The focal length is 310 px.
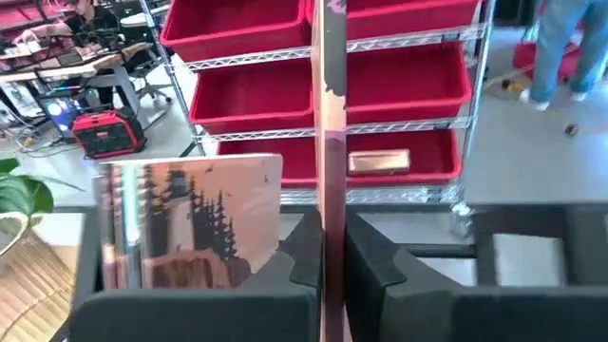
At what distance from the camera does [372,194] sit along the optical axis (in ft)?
4.751

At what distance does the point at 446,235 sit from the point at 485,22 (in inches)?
34.32

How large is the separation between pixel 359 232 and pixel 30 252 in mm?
412

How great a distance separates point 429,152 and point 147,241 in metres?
1.362

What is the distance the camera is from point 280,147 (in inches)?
54.07

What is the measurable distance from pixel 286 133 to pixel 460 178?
76.3cm

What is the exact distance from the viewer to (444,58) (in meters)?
1.252

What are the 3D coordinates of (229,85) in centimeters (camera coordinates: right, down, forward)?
(-33.2, -38.0, 137.6)

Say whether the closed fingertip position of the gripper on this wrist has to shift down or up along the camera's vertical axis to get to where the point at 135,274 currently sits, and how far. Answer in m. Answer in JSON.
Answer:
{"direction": "down", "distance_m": 0.040}

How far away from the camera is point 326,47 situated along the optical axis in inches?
3.19

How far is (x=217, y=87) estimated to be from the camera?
132.4 centimetres

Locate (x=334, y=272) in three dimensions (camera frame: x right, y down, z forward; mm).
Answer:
(9, 29, 88)

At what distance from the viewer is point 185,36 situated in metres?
1.136

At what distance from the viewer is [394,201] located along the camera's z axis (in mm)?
1445

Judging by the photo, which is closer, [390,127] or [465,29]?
[465,29]

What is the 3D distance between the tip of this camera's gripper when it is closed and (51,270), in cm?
35.8

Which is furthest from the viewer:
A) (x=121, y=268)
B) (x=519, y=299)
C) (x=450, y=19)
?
(x=450, y=19)

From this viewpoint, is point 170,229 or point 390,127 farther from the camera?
point 390,127

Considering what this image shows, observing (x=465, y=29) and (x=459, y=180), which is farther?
(x=459, y=180)

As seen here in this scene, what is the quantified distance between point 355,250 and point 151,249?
145 millimetres

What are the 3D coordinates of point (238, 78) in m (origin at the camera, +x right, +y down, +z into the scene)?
(-0.290, -0.414, 1.378)

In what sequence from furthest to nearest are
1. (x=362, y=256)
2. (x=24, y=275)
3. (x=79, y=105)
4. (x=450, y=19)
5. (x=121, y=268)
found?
(x=79, y=105) → (x=450, y=19) → (x=24, y=275) → (x=121, y=268) → (x=362, y=256)

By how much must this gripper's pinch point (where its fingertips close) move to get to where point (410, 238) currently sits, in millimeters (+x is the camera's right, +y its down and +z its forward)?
(477, 291, 1296)

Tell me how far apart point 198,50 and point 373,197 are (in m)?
0.971

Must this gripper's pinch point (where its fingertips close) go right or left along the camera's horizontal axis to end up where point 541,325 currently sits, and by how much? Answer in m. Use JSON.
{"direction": "right", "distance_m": 0.017}

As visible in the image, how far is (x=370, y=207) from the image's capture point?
148.8 cm

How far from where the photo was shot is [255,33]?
1048 millimetres
